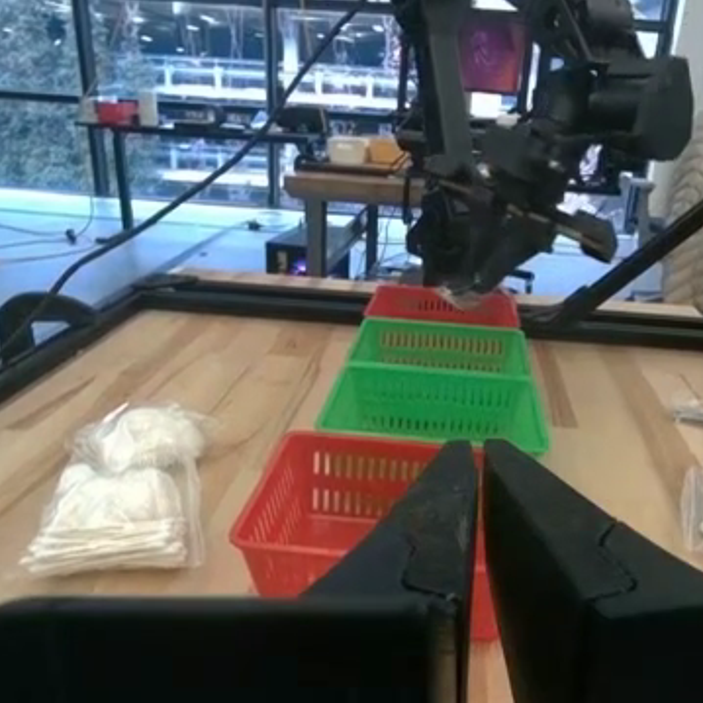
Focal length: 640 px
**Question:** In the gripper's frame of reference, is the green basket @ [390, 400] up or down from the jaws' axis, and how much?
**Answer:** 15.3 cm down.

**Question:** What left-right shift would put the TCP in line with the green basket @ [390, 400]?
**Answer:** 4.1 cm to the left.

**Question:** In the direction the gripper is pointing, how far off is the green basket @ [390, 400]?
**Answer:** About 37.3 cm.

